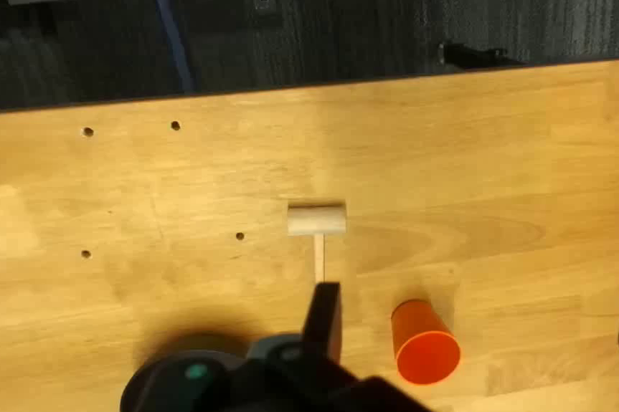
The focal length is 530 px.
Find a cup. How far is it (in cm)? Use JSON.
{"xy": [427, 352], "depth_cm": 62.2}
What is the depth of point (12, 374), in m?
0.602
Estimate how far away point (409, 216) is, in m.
0.596
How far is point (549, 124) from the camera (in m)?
0.579
